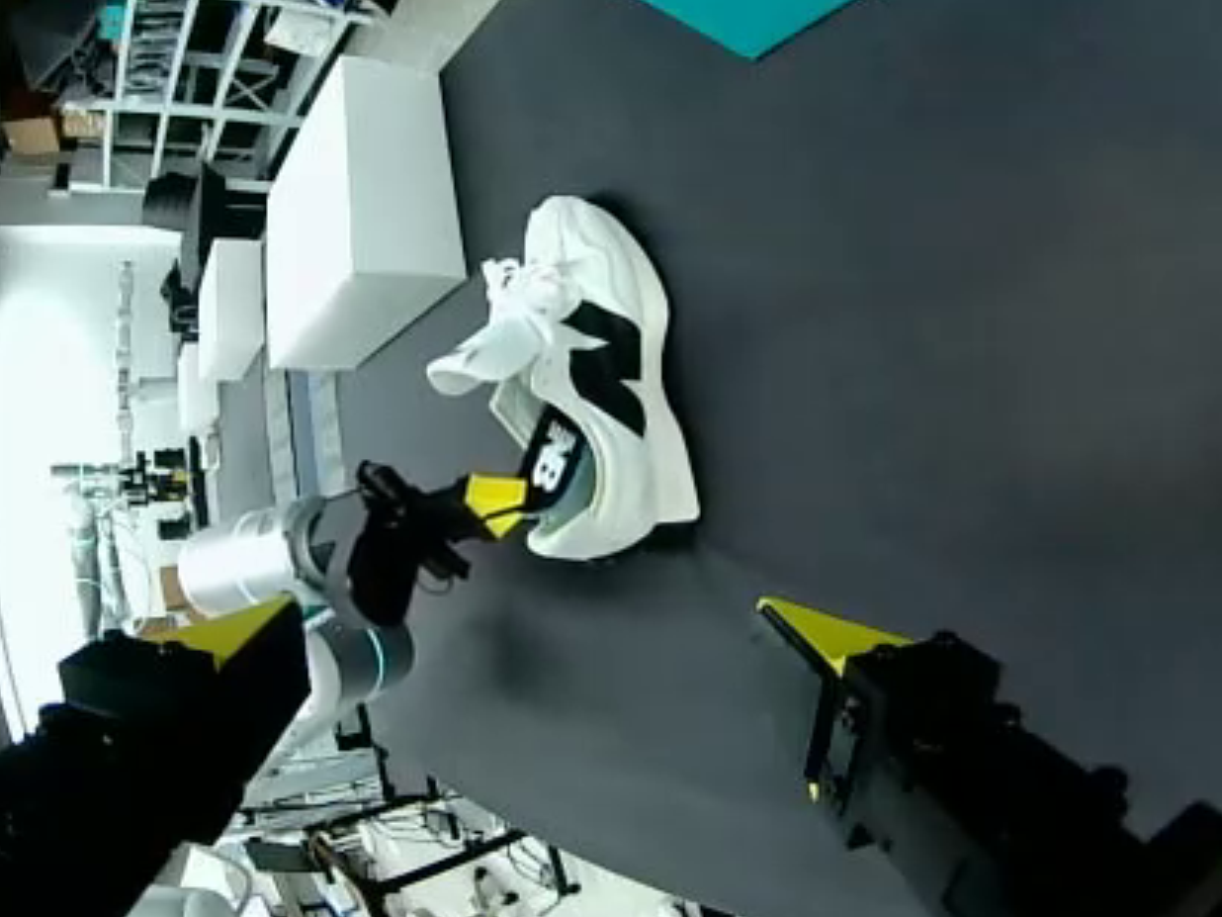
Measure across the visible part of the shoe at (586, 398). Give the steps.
True size: about 23.3 cm
Opposite edges: (506, 262), (660, 523)
Size in pixels = sqrt((660 - 506)^2 + (523 - 262)^2) = 303 px
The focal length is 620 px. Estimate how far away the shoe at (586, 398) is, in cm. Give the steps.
Depth = focal length * true size / size in pixels = 620 * 23.3 / 303 = 47.7 cm
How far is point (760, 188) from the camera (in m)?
0.39
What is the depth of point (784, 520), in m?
0.38
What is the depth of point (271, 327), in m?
0.91
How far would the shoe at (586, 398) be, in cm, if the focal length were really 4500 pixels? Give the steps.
Depth = focal length * true size / size in pixels = 4500 * 23.3 / 303 = 346.0 cm
